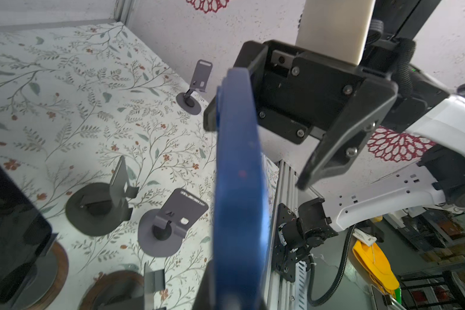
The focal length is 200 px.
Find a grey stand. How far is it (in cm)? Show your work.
Pixel: (98, 209)
Edge pixels: (92, 183), (122, 221)
Apparent span = sqrt((122 - 92)^2 + (221 - 183)^2) = 48 px
Physical span: about 8.0 cm
Distance from the camera = focal length * physical span / apparent span = 200 * 8.0 / 48 = 33.3 cm
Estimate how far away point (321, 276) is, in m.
0.559
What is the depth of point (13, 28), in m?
0.413
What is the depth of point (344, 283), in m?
0.612
